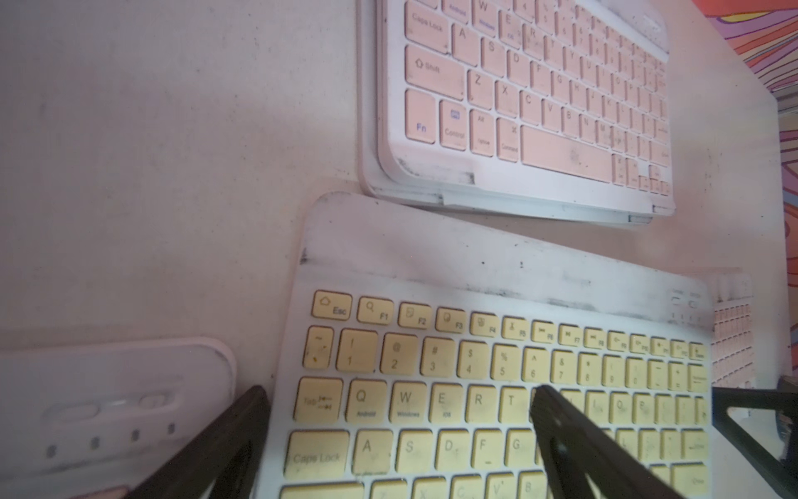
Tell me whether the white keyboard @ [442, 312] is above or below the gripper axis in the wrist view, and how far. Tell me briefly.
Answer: A correction of 0.5 inches up.
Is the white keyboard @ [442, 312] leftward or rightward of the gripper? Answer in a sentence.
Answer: Pretty sure it's right.
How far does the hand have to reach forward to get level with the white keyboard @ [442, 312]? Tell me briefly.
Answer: 1.2 inches more.
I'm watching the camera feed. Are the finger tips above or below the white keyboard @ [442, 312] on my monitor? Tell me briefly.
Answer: The finger tips appear below the white keyboard @ [442, 312] in the photo.
